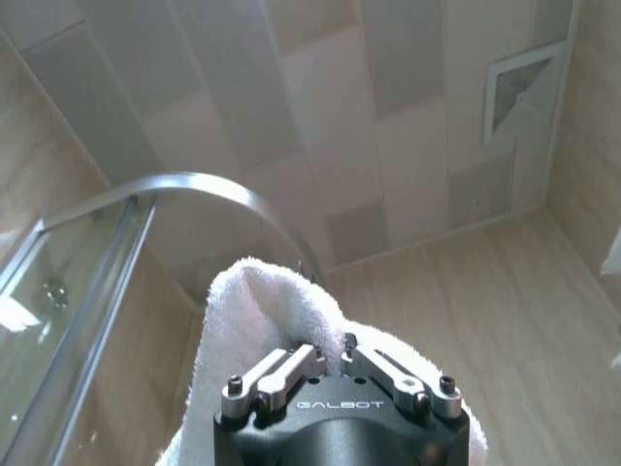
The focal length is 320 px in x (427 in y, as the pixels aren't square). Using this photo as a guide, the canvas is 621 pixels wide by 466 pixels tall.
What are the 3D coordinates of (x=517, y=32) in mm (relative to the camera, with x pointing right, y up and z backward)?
(730, 553, -1122)

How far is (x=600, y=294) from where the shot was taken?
1.252m

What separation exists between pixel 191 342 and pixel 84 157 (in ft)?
2.754

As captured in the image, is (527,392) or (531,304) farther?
(531,304)

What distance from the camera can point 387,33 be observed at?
1.113 meters

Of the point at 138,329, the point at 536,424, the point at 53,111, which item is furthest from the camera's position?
the point at 138,329

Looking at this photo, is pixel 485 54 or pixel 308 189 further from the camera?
pixel 308 189

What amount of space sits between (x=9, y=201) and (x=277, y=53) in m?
0.943

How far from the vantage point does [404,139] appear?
132.4 centimetres

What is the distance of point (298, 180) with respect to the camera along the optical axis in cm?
140.9

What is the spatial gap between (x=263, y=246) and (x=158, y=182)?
688mm

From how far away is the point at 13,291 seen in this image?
0.936 m

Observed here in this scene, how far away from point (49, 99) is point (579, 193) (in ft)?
6.864

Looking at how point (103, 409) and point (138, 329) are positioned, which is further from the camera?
point (138, 329)

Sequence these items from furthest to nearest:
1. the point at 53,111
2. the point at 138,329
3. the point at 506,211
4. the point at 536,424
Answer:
the point at 506,211, the point at 138,329, the point at 53,111, the point at 536,424

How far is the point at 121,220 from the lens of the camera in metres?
0.920

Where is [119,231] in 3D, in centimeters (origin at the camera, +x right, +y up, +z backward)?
(-55.2, 1.5, -89.4)

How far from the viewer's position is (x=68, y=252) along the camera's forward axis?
3.496 feet

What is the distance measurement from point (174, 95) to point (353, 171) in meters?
0.761

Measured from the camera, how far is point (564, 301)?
128.0 centimetres

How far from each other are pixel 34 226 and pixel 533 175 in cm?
198.3

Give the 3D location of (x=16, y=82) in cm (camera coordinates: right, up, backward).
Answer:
(-103.8, 41.1, -110.2)

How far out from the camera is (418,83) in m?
1.207
